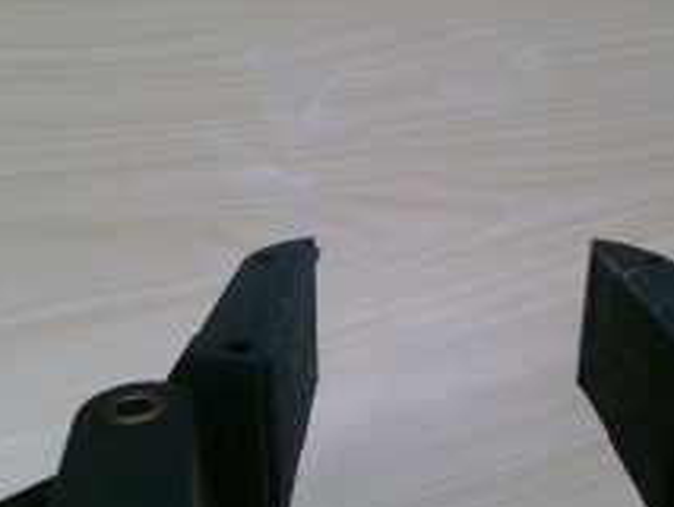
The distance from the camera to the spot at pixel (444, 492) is 20 cm.
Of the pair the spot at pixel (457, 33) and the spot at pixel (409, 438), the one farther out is the spot at pixel (457, 33).
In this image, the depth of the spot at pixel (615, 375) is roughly 10 cm.
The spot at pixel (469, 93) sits 34 cm from the camera.
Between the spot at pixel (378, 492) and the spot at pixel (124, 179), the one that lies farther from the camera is the spot at pixel (124, 179).
